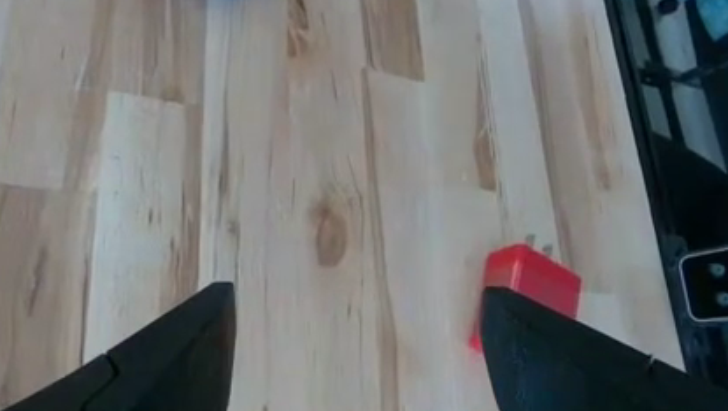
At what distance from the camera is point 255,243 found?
0.853ft

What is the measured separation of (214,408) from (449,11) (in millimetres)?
340

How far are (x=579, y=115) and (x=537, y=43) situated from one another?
2.29 inches

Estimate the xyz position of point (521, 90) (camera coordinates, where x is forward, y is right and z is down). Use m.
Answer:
(0.389, 0.103, -0.076)

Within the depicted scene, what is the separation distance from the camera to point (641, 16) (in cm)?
268.1

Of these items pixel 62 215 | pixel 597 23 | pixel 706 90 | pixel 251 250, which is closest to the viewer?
pixel 62 215

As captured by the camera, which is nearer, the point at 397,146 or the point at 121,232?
the point at 121,232

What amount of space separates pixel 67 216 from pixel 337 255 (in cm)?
12.5

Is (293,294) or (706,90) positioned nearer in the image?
(293,294)

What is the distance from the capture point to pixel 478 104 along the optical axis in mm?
364

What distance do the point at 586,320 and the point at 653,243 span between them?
3.78 inches

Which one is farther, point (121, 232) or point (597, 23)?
point (597, 23)

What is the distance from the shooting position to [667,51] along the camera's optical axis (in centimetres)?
266.5

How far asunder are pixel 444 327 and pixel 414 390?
1.50 inches

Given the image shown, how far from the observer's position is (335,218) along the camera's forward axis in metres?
0.29

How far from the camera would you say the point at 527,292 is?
0.30 meters

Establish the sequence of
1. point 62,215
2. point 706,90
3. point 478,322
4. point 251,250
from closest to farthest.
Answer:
point 62,215 → point 251,250 → point 478,322 → point 706,90

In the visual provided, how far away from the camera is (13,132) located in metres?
0.22

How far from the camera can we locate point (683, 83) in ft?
8.59

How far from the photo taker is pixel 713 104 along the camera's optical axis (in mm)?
2492

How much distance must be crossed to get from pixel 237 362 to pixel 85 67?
148 millimetres

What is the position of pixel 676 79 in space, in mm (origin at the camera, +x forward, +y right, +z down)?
(2617, 1349, -544)

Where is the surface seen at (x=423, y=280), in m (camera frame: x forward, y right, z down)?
(0.302, 0.030, 0.039)
